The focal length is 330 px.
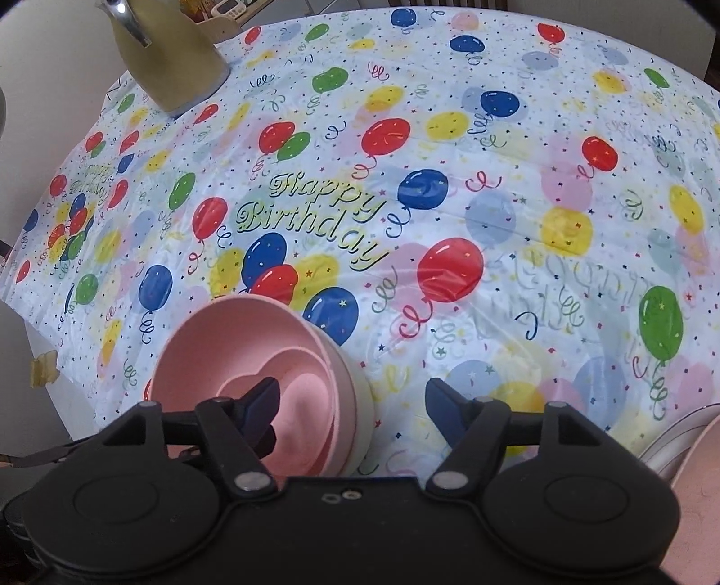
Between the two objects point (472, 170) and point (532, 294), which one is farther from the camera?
point (472, 170)

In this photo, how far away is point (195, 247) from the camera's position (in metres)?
0.30

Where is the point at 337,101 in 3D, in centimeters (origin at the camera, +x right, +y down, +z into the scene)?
(-1.7, -22.1, 31.5)

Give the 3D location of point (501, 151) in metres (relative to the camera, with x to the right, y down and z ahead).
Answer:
(0.122, -0.128, 0.236)

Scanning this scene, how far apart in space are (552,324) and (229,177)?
326 mm

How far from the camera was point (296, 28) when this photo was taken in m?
0.42

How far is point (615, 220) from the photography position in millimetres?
189

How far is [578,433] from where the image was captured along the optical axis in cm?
7.1

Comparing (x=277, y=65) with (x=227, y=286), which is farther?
(x=277, y=65)

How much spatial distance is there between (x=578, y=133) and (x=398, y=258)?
0.21 meters

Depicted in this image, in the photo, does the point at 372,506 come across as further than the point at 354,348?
No

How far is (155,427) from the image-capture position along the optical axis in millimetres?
71

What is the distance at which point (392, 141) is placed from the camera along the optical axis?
10.72 inches

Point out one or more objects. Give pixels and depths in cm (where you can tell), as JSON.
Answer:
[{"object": "heart dish", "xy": [301, 405]}, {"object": "yellow kettle", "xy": [171, 54], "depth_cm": 33.9}]

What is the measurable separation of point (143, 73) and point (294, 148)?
0.34 m

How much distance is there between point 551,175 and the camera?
216 millimetres

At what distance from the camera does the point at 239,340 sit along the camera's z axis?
0.17 m

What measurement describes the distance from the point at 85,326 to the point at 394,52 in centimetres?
52.5
